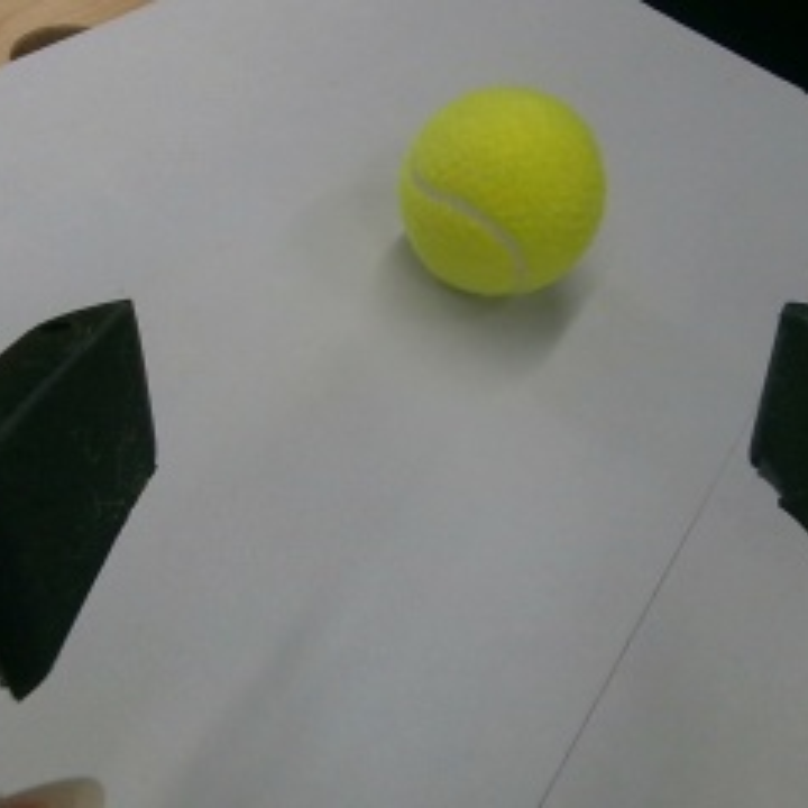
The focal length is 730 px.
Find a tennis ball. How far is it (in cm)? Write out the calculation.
Pixel: (503, 173)
Opposite edges: (398, 191), (604, 191)
Span in pixels = 604 − 398 = 206 px
Physical span ≈ 6.3 cm
Depth = focal length × physical span ÷ span in pixels = 730 × 6.3 ÷ 206 = 22.3 cm
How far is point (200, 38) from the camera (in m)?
0.313
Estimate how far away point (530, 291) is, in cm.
23.9
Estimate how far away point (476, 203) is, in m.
0.215
